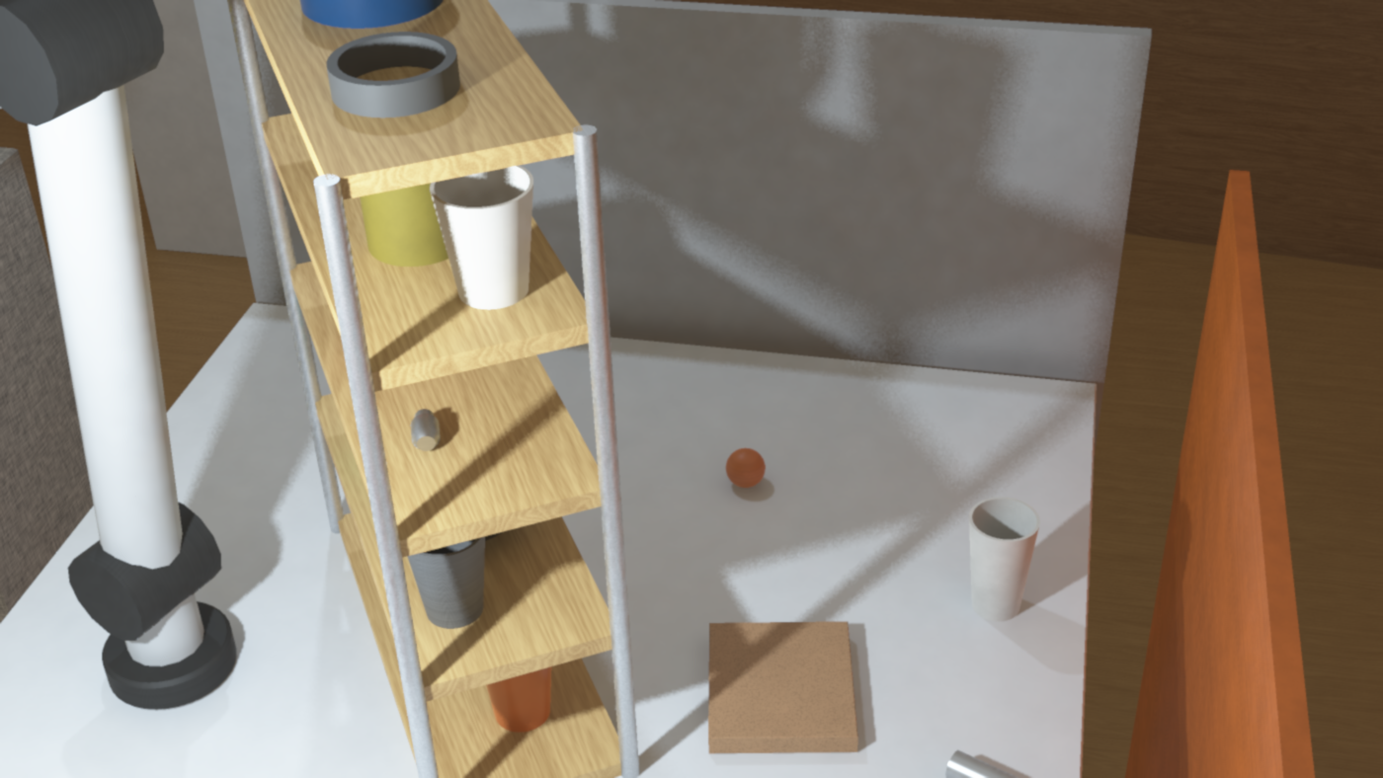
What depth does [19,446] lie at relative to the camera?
251.6cm

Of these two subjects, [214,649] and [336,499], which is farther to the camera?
[336,499]

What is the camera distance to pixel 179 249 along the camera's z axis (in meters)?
4.080

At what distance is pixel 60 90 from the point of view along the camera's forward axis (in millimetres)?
1174

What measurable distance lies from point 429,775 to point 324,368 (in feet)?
1.180

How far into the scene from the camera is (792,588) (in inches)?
66.98

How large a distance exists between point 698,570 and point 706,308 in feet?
1.440

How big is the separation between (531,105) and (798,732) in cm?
63.8

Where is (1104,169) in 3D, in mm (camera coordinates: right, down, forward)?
(450, -239, 1850)

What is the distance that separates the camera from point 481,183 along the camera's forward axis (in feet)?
4.125

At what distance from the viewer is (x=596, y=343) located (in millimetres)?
1236

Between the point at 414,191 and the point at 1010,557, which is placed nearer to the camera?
the point at 414,191

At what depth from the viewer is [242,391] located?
2.013 metres

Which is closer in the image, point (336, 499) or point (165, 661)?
point (165, 661)

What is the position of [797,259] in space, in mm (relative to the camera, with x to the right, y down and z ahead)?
(125, -153, 1998)

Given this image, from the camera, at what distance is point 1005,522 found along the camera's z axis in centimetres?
164.7

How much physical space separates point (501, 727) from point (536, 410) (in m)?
0.318
